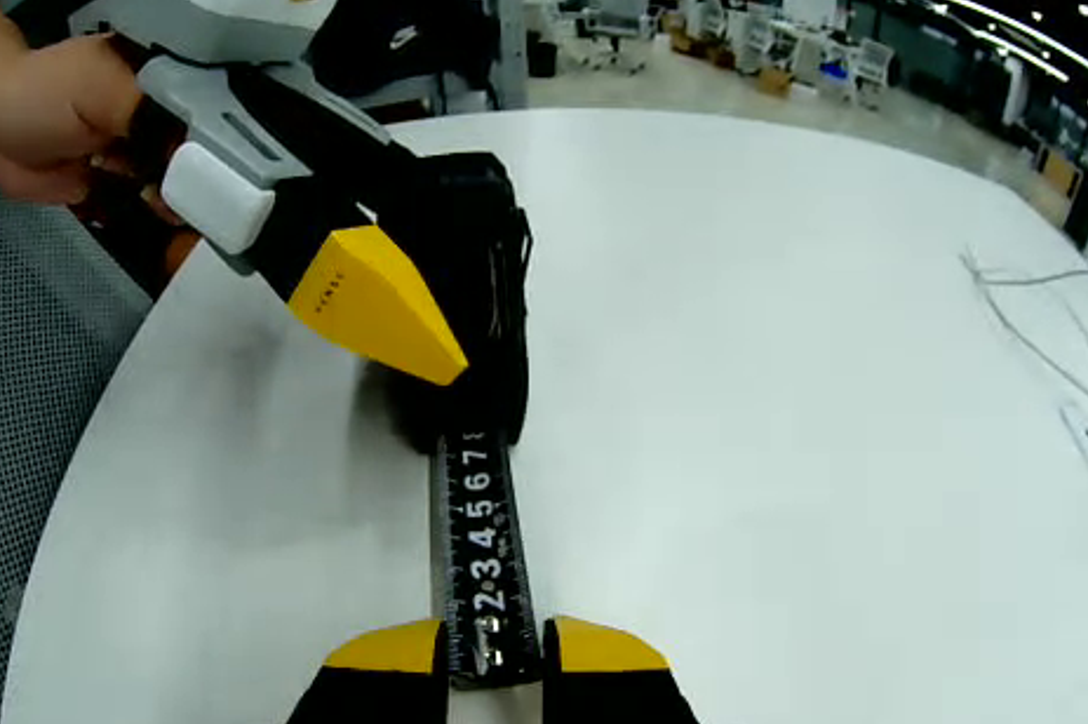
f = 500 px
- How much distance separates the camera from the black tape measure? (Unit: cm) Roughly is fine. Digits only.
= 12
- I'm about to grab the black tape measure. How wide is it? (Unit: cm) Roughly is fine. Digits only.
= 2
